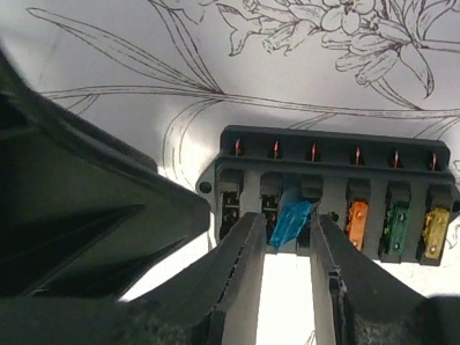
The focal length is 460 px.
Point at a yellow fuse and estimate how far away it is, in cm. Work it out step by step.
Position in the image: (437, 218)
Endpoints: (428, 257), (440, 207)
Size in pixels = sqrt((440 - 428)**2 + (257 - 207)**2) = 51 px
Actual size ~ 2.0 cm
Depth = focal length * actual size / size in pixels = 460 * 2.0 / 51 = 18.0 cm
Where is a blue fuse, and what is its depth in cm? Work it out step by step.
Position in the image: (294, 215)
Endpoints: (277, 247), (300, 202)
Size in pixels = sqrt((300 - 277)**2 + (247 - 202)**2) = 51 px
Actual size ~ 1.9 cm
Depth = focal length * actual size / size in pixels = 460 * 1.9 / 51 = 17.1 cm
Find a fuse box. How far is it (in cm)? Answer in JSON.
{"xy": [388, 190], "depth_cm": 16.9}
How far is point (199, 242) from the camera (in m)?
0.212
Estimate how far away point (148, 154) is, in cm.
19.8
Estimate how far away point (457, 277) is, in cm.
21.3
